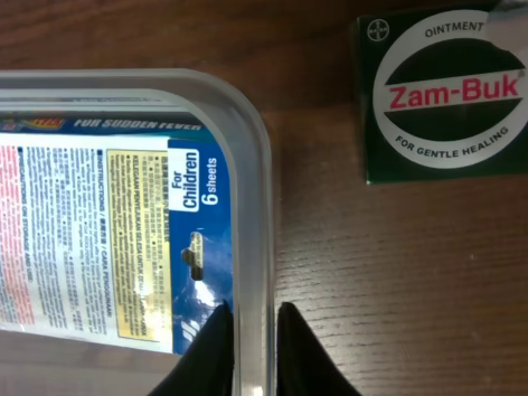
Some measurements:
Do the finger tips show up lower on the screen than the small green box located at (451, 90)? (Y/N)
Y
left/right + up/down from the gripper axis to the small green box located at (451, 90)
7.1 centimeters right; 5.3 centimeters up
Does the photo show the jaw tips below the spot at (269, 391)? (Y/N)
N
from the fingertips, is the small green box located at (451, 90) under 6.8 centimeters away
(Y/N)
N
